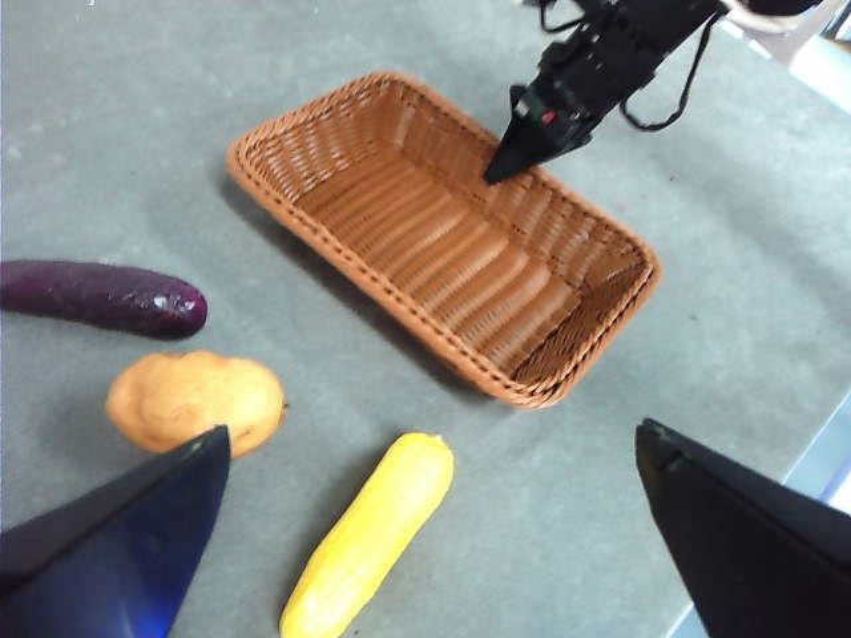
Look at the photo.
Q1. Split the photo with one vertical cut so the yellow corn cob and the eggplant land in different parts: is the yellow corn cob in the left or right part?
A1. right

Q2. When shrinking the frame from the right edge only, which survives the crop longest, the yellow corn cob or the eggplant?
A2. the eggplant

